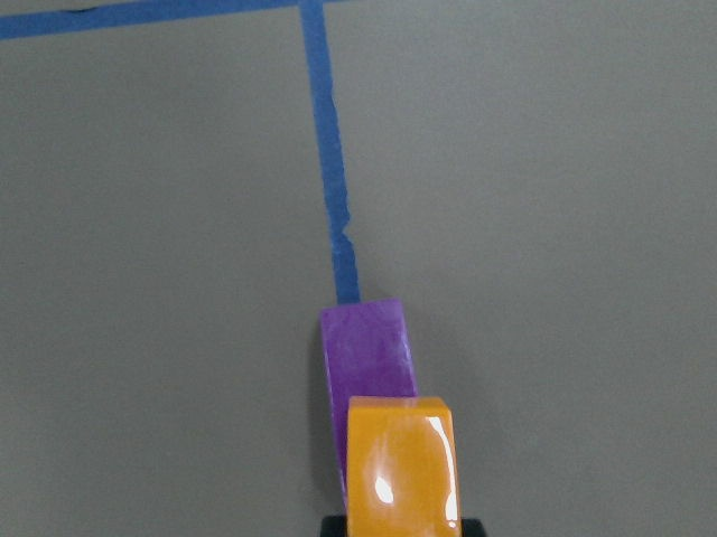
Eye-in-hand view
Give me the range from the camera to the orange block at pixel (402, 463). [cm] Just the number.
15.0
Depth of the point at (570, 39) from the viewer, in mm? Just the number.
225
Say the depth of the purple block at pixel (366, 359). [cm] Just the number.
20.0
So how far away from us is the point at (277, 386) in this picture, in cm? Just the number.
21.0
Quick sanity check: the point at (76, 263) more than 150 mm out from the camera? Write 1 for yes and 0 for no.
1
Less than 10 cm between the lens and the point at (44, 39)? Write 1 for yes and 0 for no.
0
